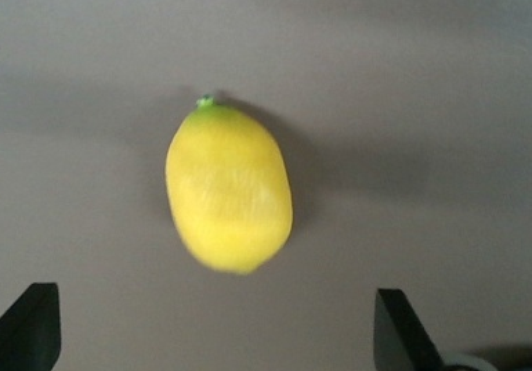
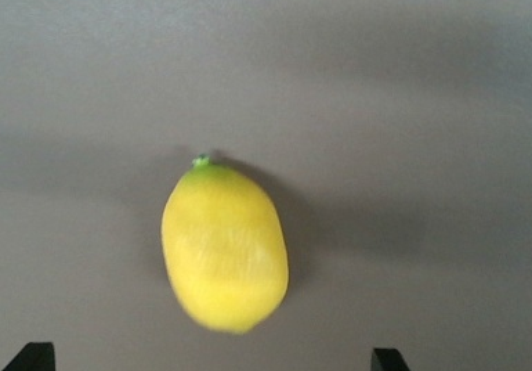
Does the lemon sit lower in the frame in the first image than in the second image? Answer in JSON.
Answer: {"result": "no"}
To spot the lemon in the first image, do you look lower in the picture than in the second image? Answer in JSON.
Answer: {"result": "no"}
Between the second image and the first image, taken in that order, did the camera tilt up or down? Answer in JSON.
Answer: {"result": "down"}
